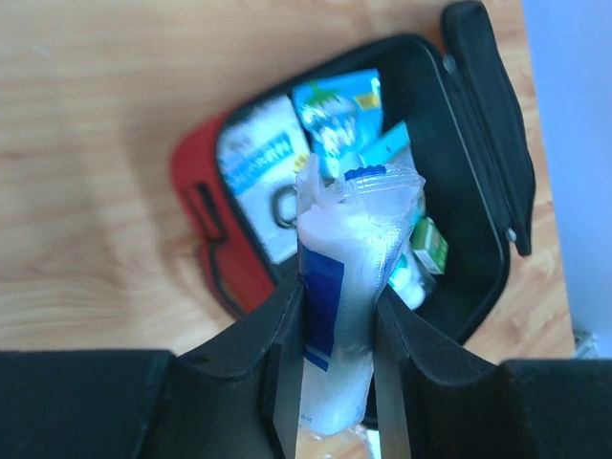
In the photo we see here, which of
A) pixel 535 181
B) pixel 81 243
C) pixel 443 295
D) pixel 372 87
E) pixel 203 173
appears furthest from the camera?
pixel 535 181

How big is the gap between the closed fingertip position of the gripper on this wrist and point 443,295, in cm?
29.4

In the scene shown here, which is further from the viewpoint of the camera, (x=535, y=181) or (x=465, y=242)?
(x=535, y=181)

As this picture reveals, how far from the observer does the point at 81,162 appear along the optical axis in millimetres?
273

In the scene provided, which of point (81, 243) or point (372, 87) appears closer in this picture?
point (81, 243)

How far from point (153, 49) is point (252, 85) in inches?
3.00

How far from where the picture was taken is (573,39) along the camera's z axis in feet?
1.855

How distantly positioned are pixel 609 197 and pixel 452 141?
0.399 m

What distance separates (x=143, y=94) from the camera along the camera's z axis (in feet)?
0.965

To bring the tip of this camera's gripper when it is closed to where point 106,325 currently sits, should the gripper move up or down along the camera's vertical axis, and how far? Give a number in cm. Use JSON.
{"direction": "down", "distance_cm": 4.3}

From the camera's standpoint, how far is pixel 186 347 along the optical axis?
0.307m

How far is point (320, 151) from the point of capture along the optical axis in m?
0.337

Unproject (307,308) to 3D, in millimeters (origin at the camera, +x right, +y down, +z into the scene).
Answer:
(1, 24, 128)

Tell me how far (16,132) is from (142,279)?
0.114 m

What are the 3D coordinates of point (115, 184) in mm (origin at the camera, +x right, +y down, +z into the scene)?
(-126, -30, 284)

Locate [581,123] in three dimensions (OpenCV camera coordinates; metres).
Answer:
(0.418, -0.160, 0.589)

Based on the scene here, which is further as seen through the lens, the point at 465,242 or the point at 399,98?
the point at 465,242

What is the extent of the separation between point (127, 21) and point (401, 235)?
0.874 feet

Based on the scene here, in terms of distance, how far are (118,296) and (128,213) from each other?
0.056 metres

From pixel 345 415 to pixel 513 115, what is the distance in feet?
1.454

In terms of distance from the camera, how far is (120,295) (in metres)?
0.284

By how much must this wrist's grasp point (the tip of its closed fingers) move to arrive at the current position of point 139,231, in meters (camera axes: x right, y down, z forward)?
(-0.125, -0.018, 0.143)

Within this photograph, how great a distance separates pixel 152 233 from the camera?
296 millimetres

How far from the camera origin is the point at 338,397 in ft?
0.445

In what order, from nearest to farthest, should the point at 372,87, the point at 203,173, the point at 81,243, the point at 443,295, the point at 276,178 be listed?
1. the point at 203,173
2. the point at 81,243
3. the point at 276,178
4. the point at 372,87
5. the point at 443,295

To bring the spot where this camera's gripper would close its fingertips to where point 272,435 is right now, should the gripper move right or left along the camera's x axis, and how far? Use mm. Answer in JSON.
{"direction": "left", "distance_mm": 18}

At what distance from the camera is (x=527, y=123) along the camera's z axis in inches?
22.17
